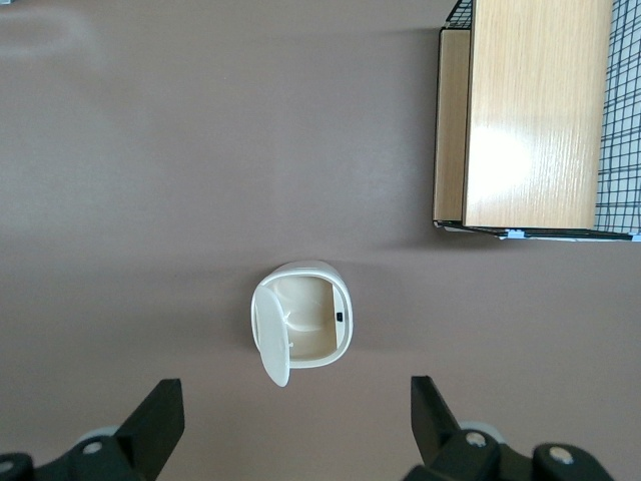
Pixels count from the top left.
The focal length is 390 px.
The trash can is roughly 14.1 cm across.
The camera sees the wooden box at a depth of 45.8 cm.
